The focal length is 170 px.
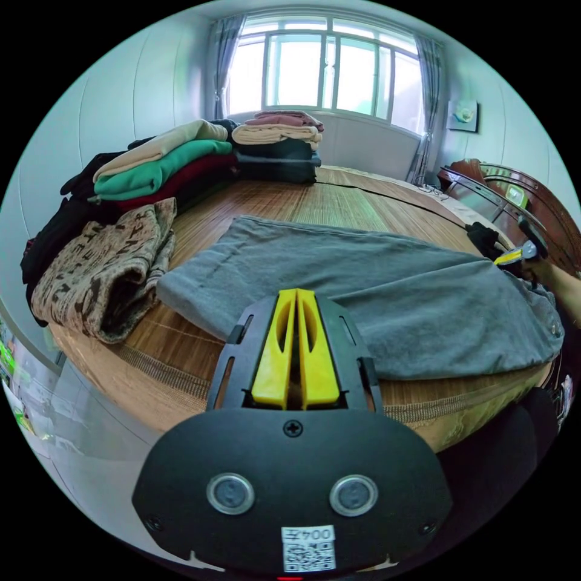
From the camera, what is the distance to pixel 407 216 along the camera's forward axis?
42.0 cm

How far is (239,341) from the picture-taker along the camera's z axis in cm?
8.6

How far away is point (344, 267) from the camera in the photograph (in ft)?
0.639

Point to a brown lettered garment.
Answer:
[103, 272]

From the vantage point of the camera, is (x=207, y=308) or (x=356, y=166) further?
(x=356, y=166)

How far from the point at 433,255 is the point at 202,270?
0.355m

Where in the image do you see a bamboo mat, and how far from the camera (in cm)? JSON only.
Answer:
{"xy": [302, 200], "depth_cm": 40.4}

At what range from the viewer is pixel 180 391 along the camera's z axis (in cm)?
10.1

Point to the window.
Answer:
(327, 66)

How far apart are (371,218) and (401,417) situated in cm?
39.5

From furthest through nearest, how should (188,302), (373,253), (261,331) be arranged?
1. (373,253)
2. (188,302)
3. (261,331)

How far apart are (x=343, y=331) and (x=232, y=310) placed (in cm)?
10.2

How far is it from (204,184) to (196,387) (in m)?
0.540

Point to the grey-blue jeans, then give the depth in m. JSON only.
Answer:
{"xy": [363, 284], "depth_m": 0.176}

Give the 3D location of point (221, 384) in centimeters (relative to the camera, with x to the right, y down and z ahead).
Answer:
(-3.1, 3.8, 6.5)

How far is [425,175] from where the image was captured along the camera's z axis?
1.472 metres

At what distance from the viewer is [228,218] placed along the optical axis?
1.006 feet

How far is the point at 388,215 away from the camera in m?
0.392

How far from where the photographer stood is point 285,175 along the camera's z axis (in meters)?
0.539

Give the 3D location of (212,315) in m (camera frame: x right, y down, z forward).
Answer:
(-0.069, 0.015, 0.138)

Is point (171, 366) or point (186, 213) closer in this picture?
point (171, 366)
